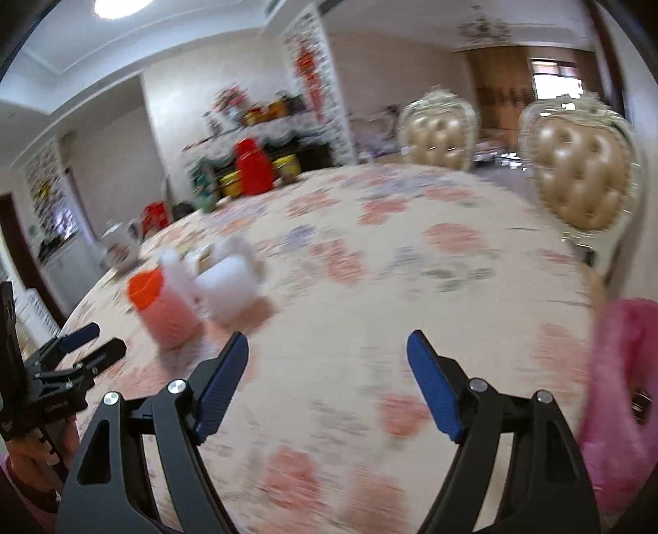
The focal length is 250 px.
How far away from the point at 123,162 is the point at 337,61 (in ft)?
11.616

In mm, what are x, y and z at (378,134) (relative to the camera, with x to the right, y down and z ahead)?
(697, -1922, 3167)

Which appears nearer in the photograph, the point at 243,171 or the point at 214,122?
the point at 243,171

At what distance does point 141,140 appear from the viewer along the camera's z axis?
2692 millimetres

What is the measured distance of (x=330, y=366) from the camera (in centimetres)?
21.5

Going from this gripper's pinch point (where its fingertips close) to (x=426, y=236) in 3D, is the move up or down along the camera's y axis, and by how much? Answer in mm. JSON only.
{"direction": "up", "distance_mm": 90}

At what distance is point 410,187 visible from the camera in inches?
24.21

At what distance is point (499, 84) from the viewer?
124.85 inches

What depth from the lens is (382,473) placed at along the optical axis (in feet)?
0.407

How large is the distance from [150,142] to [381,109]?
3585 mm

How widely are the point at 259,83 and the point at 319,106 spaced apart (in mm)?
879

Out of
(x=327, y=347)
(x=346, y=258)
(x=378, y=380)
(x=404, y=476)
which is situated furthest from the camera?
(x=346, y=258)

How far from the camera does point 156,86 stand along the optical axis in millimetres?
1809

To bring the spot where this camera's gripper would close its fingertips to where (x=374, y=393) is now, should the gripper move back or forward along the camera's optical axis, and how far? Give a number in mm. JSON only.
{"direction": "forward", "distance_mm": 52}

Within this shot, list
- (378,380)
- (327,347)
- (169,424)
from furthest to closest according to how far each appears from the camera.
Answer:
(327,347) > (378,380) > (169,424)

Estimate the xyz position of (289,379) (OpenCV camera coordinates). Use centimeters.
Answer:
(-3.6, 9.8, 21.2)

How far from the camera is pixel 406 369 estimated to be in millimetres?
194

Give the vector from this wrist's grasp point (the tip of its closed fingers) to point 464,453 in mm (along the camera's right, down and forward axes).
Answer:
(34, 11, -83)

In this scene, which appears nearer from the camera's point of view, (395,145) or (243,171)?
(243,171)

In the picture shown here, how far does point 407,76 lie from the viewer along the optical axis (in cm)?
323.2

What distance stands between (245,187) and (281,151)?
1881 millimetres

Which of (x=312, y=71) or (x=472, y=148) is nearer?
(x=472, y=148)

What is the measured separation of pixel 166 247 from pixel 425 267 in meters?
0.757

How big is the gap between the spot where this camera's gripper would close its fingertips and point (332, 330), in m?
0.128

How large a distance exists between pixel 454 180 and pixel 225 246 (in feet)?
1.989

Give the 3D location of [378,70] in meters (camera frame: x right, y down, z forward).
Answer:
(0.773, -3.130, 3.002)

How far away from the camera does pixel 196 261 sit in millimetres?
384
